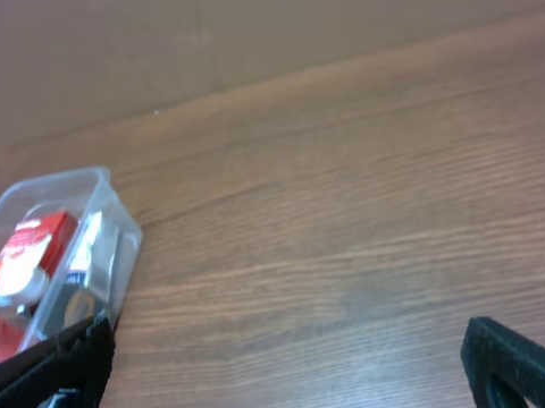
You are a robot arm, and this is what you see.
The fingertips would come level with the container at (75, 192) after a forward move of 300 millimeters.
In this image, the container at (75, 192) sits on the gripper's left.
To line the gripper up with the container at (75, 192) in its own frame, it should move 231 millimeters left and 87 millimeters down.
